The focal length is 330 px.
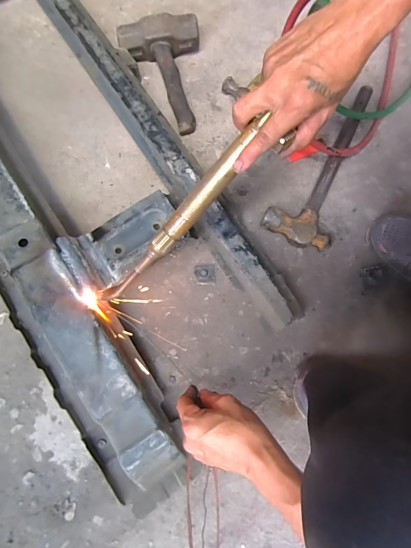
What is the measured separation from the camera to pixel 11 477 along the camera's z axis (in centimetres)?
49.1

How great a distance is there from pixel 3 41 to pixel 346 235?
0.801m

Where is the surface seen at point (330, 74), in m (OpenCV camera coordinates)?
(0.109, -0.173, 0.287)

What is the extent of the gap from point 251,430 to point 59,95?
0.700 meters

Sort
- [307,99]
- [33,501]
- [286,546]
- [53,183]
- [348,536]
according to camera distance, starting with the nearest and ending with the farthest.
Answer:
[348,536] → [307,99] → [286,546] → [33,501] → [53,183]

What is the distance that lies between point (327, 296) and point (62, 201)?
499 mm

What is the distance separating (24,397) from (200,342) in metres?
0.289

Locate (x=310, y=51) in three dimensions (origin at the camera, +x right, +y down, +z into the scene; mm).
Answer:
(91, -194, 288)

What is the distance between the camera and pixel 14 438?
50.4cm

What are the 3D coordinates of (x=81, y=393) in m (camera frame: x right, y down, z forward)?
(-0.163, 0.157, 0.433)

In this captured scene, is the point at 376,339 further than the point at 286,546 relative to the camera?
Yes

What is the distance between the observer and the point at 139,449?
0.436 meters

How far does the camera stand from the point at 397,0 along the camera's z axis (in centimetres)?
26.5

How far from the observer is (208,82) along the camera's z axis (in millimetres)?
671

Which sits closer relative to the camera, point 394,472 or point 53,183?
point 394,472

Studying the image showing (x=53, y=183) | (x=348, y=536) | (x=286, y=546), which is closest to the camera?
(x=348, y=536)

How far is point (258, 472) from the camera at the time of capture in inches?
13.42

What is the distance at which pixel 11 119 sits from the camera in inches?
25.12

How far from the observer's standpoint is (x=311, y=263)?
57.3 centimetres

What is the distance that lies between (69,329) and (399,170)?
0.635m

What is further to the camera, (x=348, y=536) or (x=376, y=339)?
(x=376, y=339)

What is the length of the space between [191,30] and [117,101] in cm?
21.9

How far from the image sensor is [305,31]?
0.293 m
